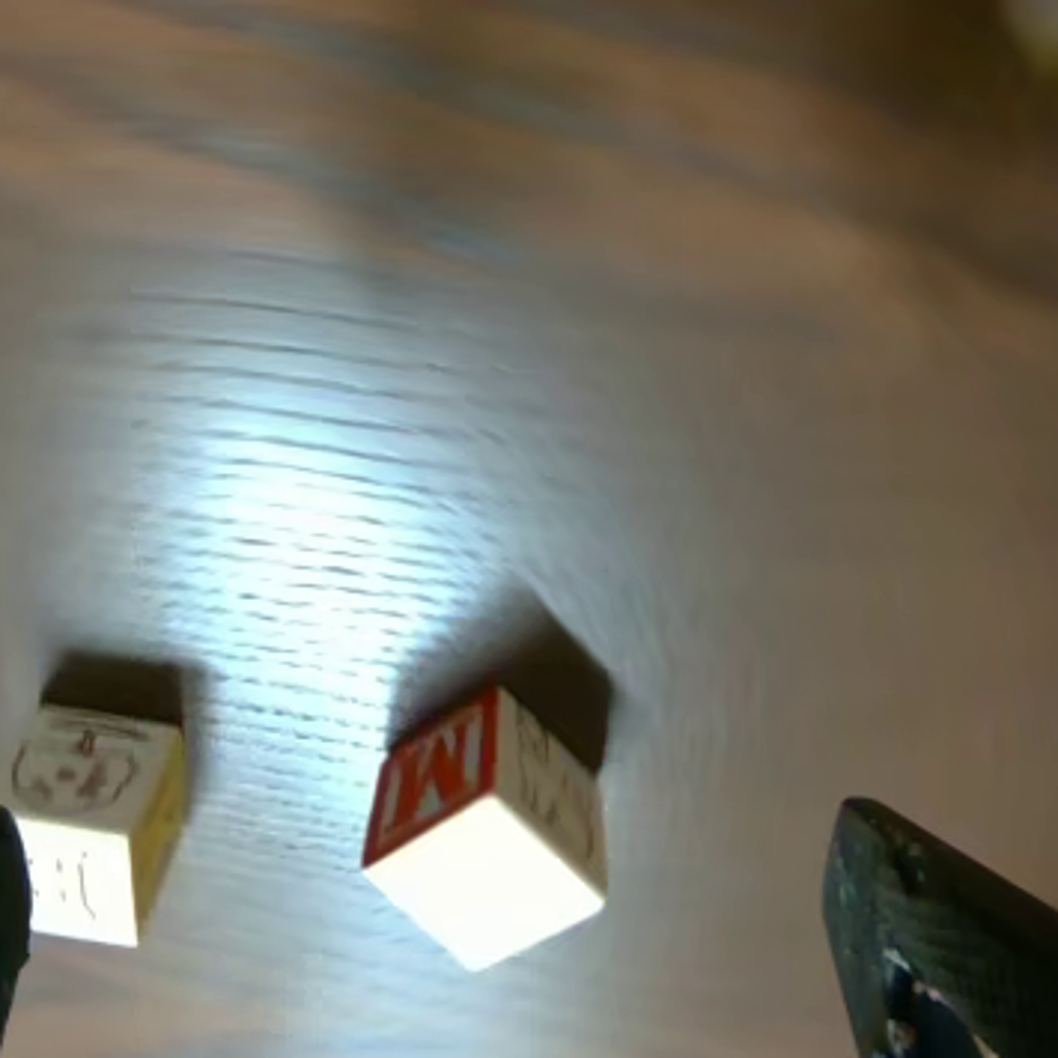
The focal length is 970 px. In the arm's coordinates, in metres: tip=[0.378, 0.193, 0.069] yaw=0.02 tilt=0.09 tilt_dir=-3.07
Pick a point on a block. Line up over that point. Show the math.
Block: pixel (487, 862)
Spot straight below the gripper: (454, 537)
Gap right in the image: about 0.008 m
Gap up in the image: about -0.045 m
Image right, in the arm's axes = (cos(yaw), sin(yaw)) = (cos(0.02), sin(0.02)) = (1.000, 0.020)
Image up, in the arm's axes = (-sin(yaw), cos(yaw)) = (-0.020, 1.000)
Move = gap right * image right + gap up * image up = 0.008 * (1.000, 0.020) + (-0.045) * (-0.020, 1.000) = (0.009, -0.045) m
Target = tip + move = (0.378, 0.193) + (0.009, -0.045) = (0.387, 0.148) m
Distance to move = sqrt(0.009^2 + (-0.045)^2) = 0.046 m
Lined up to begin with (within 0.02 m)? 0.046 >= 0.02, so no
